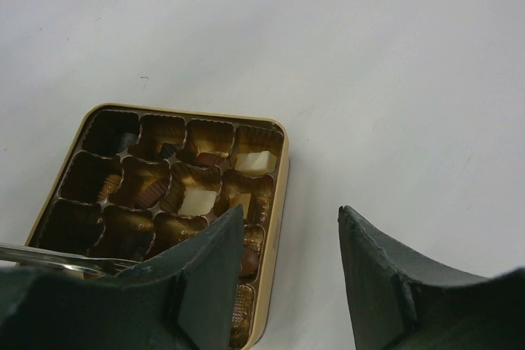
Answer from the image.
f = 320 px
> Suppose the small shiny dimpled tray near column 162, row 165 gets nudged to the left in the picture; would it end up more centred?
[1] yes
[2] no
[2] no
> Suppose two copies of the small shiny dimpled tray near column 162, row 165 slid sideways at the same speed in opposite directions. Which way, right or left, is the one that exits the photo first going?
[1] right
[2] left
[2] left
